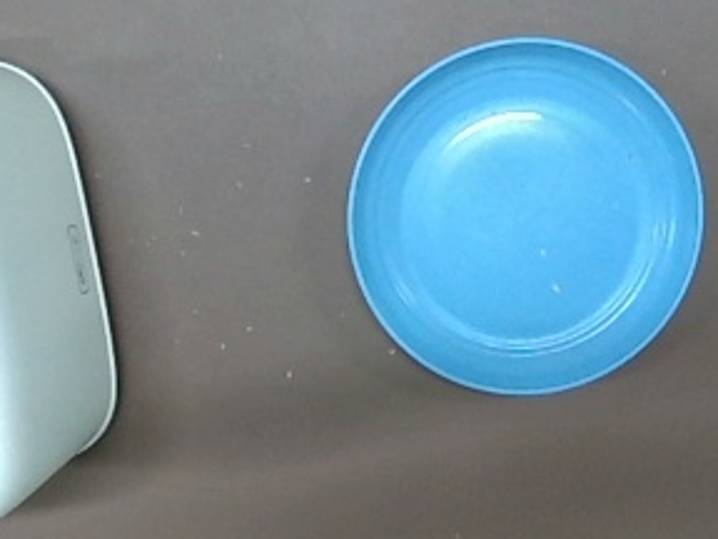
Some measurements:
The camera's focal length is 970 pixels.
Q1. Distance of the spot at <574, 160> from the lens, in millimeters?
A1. 549 mm

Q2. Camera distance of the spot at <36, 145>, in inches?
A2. 19.7 in

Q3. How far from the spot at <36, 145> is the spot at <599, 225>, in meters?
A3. 0.309 m

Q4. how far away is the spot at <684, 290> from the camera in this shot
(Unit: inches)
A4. 21.9 in

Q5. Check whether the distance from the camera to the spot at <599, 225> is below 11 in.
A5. no

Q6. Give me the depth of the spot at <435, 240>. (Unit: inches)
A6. 22.0 in

